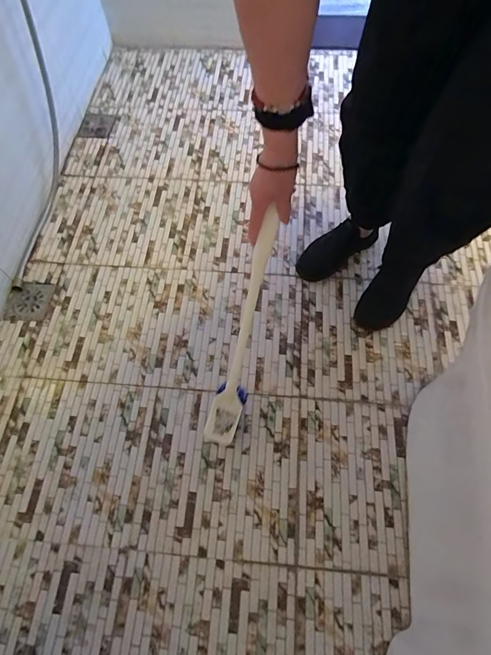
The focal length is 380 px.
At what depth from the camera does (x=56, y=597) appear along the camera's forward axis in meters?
0.661

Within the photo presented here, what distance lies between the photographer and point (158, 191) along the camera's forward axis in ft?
3.502

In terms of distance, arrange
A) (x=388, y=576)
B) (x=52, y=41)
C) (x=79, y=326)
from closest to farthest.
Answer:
(x=388, y=576), (x=79, y=326), (x=52, y=41)

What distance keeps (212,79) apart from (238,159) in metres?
0.393

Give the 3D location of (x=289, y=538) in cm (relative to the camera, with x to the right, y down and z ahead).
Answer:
(8.0, 38.7, 68.9)

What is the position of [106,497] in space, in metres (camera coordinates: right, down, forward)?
(-0.268, 0.328, 0.728)

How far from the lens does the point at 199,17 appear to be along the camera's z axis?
1314mm

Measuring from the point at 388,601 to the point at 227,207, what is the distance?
0.938m

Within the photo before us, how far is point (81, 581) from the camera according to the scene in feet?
2.196

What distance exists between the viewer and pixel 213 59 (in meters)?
1.329

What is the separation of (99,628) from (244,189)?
3.364 feet

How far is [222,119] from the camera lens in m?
1.190

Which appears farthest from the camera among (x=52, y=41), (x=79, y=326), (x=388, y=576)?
(x=52, y=41)

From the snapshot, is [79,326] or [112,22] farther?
[112,22]

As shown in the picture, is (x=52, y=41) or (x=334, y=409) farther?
(x=52, y=41)

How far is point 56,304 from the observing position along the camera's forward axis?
0.915 m

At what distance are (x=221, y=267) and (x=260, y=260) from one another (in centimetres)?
37.0

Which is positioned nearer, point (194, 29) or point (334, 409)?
point (334, 409)

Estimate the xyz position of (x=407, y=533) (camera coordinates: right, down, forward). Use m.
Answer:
(0.297, 0.377, 0.689)

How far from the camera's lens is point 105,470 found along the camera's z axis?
0.746 meters

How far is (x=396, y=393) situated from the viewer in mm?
800

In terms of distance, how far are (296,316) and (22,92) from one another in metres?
0.863

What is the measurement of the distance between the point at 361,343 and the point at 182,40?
127.4 cm
